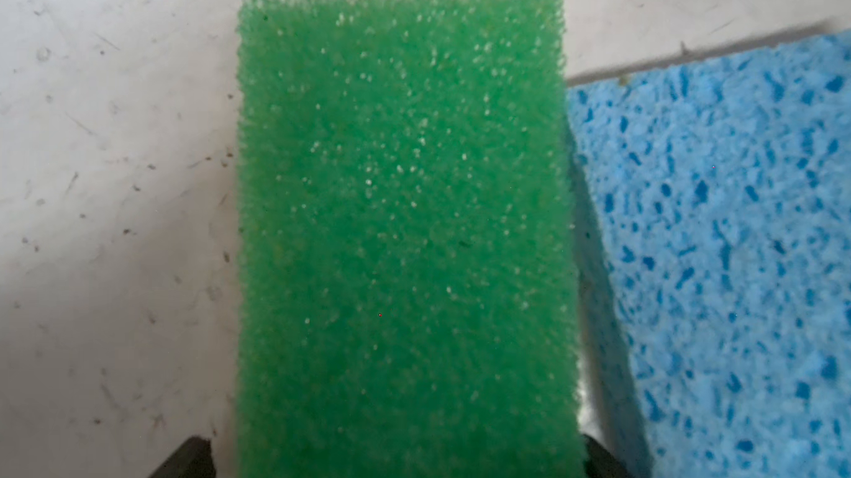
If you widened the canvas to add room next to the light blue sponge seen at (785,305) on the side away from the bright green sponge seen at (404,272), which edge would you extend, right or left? right
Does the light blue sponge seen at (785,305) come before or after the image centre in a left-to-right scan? after
